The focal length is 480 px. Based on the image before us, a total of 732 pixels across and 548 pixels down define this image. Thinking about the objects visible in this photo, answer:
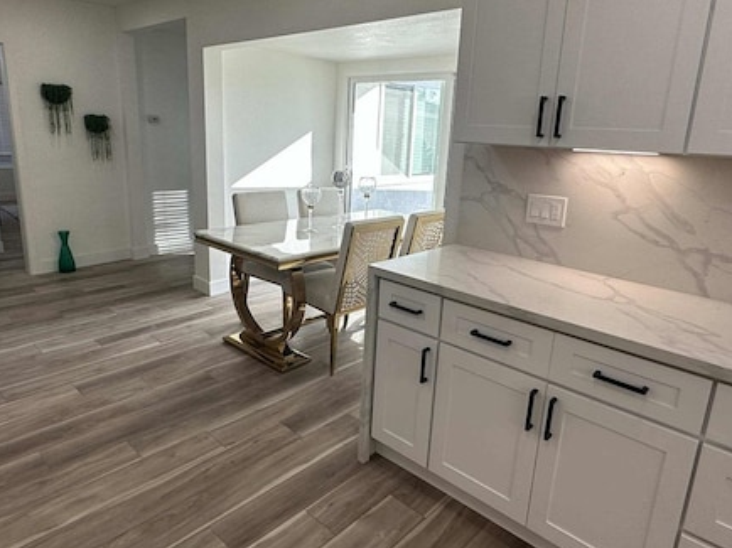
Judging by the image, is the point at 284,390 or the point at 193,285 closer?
the point at 284,390

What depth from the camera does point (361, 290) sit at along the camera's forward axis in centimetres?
300

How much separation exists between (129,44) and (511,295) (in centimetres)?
489

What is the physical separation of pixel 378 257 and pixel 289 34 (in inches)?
62.8

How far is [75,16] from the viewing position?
14.4ft

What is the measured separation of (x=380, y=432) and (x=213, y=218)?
9.09ft

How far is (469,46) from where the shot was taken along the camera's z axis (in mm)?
1842

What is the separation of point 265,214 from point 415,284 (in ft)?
7.08

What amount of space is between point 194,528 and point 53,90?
4.32 metres

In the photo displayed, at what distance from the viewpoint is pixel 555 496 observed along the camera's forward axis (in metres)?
1.61

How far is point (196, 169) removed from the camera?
4.16 meters

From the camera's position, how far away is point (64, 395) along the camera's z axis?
8.64 feet

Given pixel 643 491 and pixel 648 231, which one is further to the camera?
pixel 648 231

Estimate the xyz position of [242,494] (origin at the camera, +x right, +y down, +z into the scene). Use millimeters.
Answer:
(-503, 890, 1990)

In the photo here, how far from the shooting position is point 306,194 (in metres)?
3.36

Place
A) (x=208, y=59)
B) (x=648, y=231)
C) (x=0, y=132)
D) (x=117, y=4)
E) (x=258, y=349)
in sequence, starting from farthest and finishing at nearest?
1. (x=0, y=132)
2. (x=117, y=4)
3. (x=208, y=59)
4. (x=258, y=349)
5. (x=648, y=231)

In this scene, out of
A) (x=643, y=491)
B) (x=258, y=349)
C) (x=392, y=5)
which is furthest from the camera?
(x=258, y=349)

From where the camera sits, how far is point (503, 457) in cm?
172

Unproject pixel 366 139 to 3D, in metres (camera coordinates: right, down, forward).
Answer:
(0.01, -1.49, 5.26)

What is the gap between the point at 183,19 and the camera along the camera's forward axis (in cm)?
395

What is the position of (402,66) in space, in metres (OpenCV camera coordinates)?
(0.35, -2.04, 4.66)

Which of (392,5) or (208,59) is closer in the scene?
(392,5)

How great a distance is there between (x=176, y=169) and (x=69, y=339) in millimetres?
2820
